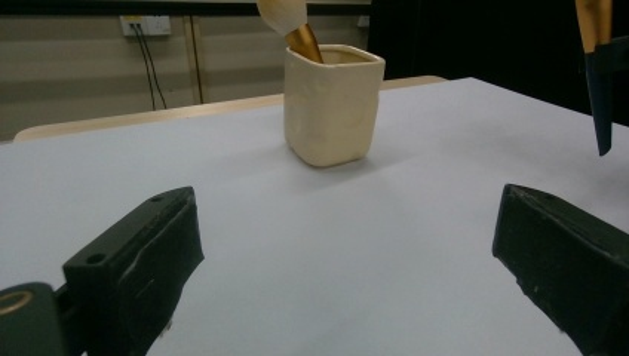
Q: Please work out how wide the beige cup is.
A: 94 mm.
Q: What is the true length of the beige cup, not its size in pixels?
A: 135 mm.
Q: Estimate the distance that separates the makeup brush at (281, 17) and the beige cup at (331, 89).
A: 82 mm.
